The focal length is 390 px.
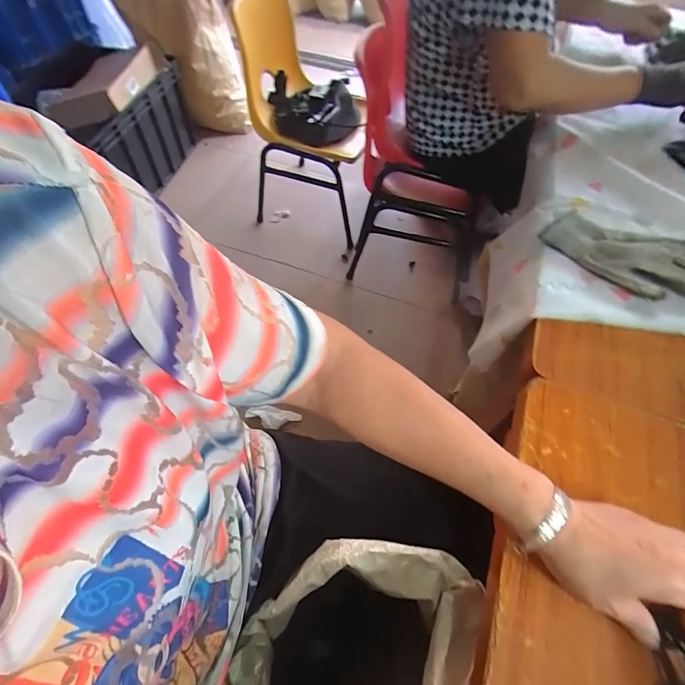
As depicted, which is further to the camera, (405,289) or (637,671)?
(405,289)

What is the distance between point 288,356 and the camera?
11.07 inches

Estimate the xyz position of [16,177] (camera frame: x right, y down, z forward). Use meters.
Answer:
(-0.117, -0.059, 0.142)

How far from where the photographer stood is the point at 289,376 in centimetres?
29.0

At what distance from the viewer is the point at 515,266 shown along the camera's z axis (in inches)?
22.41

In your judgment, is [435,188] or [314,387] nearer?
[314,387]

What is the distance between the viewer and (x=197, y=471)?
26.2 cm

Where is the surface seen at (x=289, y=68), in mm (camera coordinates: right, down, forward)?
(-162, -839, 1207)

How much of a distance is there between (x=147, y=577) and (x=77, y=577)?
37mm

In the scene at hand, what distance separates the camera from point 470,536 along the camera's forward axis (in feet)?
1.405

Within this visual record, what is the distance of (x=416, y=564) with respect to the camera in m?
0.408

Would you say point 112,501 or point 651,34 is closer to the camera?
point 112,501

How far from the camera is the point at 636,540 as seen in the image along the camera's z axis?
28.6 cm

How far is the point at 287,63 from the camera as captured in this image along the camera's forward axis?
121.3 centimetres

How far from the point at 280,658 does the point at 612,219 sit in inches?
28.82

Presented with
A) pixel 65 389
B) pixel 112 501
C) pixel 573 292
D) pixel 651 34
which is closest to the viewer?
pixel 65 389

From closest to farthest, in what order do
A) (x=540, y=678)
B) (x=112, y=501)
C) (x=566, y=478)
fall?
(x=112, y=501) → (x=540, y=678) → (x=566, y=478)

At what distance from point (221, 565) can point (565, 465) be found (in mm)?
344

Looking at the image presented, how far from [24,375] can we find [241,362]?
115mm

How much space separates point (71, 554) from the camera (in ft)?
0.672

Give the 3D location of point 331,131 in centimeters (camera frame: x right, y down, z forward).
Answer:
(-3.1, -58.2, 108.8)

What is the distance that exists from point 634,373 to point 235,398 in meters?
0.431

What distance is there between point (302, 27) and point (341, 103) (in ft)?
3.039
